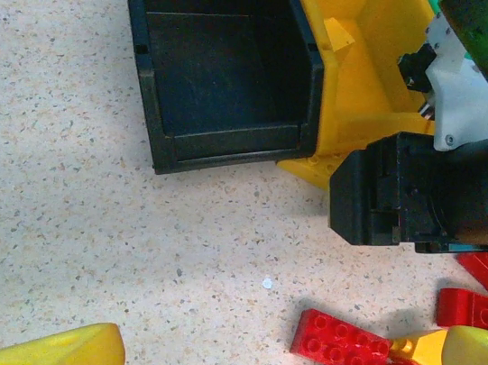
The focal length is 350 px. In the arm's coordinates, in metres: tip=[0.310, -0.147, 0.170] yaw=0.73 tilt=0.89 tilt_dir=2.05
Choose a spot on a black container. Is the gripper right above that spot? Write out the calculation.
Black container: at (229, 69)
Where the gripper would land: (214, 350)
Offset right in the picture ~ -0.006 m (measured parallel to the ground, though from here the point appears right of the landing spot)
Offset up in the picture ~ 0.232 m
Picture right, in the arm's axes = (cos(yaw), sin(yaw)) = (cos(0.73), sin(0.73)) = (0.745, 0.667)
Picture up, in the arm's axes = (-sin(yaw), cos(yaw)) = (-0.667, 0.745)
Move = offset right * picture right + offset up * picture up = -0.006 * (0.745, 0.667) + 0.232 * (-0.667, 0.745) = (-0.159, 0.169) m
Goal = tip + move = (0.310, -0.147) + (-0.159, 0.169) = (0.151, 0.022) m
Distance to move = sqrt((-0.159)**2 + 0.169**2) = 0.232 m
Lined up (within 0.02 m)? 0.232 >= 0.02, so no
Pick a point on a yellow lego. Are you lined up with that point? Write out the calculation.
Yellow lego: at (419, 349)
Where the gripper would land: (214, 350)
Offset right in the picture ~ 0.137 m
Offset up in the picture ~ 0.002 m
Picture right, in the arm's axes = (cos(yaw), sin(yaw)) = (cos(0.73), sin(0.73)) = (0.745, 0.667)
Picture up, in the arm's axes = (-sin(yaw), cos(yaw)) = (-0.667, 0.745)
Move = offset right * picture right + offset up * picture up = 0.137 * (0.745, 0.667) + 0.002 * (-0.667, 0.745) = (0.101, 0.093) m
Goal = tip + move = (0.310, -0.147) + (0.101, 0.093) = (0.411, -0.054) m
Distance to move = sqrt(0.101**2 + 0.093**2) = 0.137 m
Lined up (within 0.02 m)? 0.137 >= 0.02, so no
